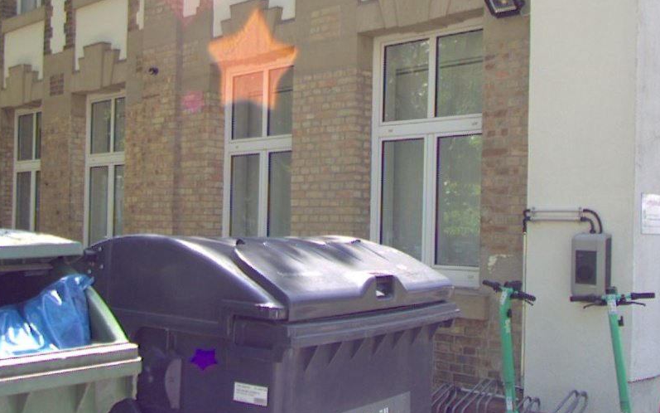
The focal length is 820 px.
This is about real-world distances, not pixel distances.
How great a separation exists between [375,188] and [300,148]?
0.87 meters

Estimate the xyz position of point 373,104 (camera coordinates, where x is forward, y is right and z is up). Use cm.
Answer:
(808, 38, 95)

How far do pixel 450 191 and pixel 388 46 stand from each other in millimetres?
1456

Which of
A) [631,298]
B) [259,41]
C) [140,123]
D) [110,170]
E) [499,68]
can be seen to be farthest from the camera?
[110,170]

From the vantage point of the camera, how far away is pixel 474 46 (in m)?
7.96

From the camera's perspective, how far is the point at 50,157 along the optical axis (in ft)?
37.5

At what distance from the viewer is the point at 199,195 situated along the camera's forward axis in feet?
30.7

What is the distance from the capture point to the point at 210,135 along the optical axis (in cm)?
932

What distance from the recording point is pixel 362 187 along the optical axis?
7.98 meters

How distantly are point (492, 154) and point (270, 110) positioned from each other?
2.87 metres

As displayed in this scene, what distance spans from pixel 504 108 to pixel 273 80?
333 cm

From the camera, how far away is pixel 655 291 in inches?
211

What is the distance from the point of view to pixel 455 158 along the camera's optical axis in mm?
8133

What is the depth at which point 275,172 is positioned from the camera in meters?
9.63

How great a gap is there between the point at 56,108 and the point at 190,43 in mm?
2940

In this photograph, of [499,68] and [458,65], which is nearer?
[499,68]

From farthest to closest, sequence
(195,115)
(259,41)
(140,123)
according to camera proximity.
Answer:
(140,123), (195,115), (259,41)

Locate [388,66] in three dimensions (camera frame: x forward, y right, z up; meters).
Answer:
(8.06, 0.53, 1.28)

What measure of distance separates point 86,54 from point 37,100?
175cm

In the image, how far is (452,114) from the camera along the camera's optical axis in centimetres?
759

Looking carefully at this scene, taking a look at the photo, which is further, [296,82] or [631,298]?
[296,82]

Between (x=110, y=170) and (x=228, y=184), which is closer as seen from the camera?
(x=228, y=184)

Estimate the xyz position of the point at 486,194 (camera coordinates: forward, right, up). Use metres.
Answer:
(7.08, 1.25, 0.09)
